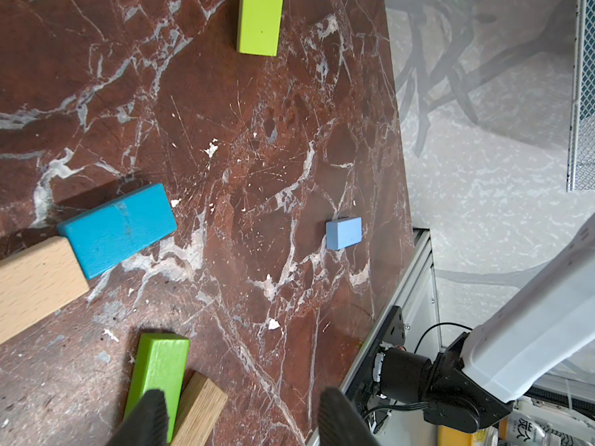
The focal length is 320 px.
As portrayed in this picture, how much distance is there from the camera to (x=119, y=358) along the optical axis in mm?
178

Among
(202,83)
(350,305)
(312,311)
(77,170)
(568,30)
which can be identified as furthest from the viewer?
(568,30)

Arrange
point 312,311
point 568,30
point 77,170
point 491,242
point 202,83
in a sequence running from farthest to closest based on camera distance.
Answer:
point 491,242 → point 568,30 → point 312,311 → point 202,83 → point 77,170

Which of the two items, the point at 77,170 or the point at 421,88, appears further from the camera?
the point at 421,88

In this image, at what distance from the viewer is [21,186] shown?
0.135 meters

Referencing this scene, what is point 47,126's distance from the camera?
144 mm

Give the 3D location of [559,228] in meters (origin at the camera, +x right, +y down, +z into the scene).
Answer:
(0.418, 0.009, 0.610)

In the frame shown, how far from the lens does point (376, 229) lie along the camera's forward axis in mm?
499

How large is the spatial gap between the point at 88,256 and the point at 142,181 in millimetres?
57

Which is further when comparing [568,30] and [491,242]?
[491,242]

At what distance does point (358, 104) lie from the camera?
44.0 centimetres

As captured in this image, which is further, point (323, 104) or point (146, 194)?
point (323, 104)

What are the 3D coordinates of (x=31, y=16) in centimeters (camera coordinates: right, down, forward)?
(-12.9, -9.5, 13.7)

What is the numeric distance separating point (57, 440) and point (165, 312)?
8.3 centimetres

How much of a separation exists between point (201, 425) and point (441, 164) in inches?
23.39

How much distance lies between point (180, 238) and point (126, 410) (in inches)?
4.08

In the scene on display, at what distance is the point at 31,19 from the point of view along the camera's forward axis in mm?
137

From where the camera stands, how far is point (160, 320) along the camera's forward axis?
0.661 ft

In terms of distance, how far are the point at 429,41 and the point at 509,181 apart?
258 mm

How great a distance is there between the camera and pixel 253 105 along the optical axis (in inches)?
10.66

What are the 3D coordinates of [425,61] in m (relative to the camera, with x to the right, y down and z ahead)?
(0.210, -0.256, 0.592)

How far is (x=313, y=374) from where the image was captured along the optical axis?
362 millimetres

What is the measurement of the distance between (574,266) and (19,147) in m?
0.408
